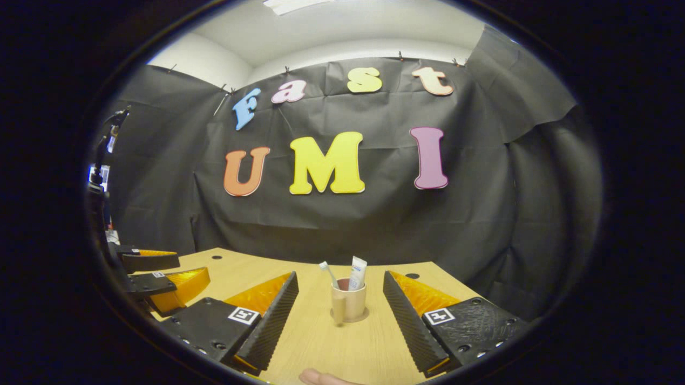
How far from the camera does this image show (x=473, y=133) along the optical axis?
588 mm

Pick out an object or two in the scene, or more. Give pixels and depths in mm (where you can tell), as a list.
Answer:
- toothbrush (328, 272)
- coaster (363, 317): 294 mm
- desk (343, 349)

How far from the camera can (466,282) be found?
54.7 cm

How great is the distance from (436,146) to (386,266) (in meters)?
0.607

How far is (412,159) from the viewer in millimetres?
665

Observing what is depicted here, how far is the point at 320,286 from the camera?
461 millimetres

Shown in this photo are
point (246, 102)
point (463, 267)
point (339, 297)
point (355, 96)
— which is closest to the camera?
point (339, 297)

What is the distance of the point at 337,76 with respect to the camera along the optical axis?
32.85 inches

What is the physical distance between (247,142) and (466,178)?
1.156 metres

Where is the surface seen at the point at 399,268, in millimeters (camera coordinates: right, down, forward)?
(223, 340, 597)

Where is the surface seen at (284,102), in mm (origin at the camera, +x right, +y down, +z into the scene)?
(-353, -618, 878)

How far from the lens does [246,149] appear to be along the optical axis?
874 mm

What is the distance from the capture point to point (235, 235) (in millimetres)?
798

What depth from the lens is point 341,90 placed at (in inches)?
32.58

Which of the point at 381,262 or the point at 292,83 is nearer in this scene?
the point at 381,262

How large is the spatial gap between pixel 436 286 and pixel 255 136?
3.838 feet

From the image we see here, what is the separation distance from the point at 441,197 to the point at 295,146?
0.720 m

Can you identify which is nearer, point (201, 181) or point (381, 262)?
point (381, 262)
